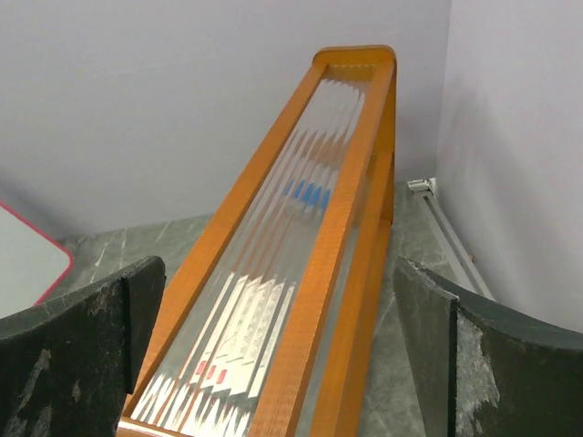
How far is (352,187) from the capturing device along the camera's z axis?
0.297 meters

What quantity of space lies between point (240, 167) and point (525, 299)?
49.4 centimetres

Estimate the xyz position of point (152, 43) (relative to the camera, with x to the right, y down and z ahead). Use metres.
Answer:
(-0.204, -0.257, 0.576)

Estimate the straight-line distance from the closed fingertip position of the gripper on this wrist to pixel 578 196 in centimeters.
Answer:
36.6

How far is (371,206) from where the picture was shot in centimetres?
50.1

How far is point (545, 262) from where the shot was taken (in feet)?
1.471

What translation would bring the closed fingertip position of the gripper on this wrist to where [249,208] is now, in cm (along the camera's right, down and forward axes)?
(-2.9, -2.6, 16.5)

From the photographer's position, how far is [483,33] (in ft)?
1.641

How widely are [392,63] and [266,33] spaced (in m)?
0.210

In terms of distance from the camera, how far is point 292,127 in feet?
1.297

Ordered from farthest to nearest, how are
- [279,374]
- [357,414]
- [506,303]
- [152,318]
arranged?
[506,303]
[357,414]
[279,374]
[152,318]

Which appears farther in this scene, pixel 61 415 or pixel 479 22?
pixel 479 22

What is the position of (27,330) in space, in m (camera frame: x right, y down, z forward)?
(-0.053, 0.023, 0.080)

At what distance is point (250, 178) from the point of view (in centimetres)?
33.2

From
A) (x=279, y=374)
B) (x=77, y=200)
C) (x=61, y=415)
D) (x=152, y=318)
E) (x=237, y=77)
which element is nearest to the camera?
(x=61, y=415)

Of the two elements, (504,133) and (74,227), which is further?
(74,227)

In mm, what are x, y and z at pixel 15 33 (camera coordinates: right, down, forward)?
(-393, -263, 556)

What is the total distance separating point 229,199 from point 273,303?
4.17 inches

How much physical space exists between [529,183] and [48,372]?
0.501m

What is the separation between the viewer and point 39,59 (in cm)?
58.2

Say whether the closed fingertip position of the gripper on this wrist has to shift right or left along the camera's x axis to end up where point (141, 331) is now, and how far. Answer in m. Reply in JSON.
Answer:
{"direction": "left", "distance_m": 0.045}

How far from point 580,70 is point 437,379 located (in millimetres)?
375

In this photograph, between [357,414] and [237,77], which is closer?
[357,414]

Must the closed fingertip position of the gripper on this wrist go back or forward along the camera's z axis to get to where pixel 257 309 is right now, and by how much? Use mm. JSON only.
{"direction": "forward", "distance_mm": 203}

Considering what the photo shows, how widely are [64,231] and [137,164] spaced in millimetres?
238

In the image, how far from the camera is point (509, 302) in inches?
21.13

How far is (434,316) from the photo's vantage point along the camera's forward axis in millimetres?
104
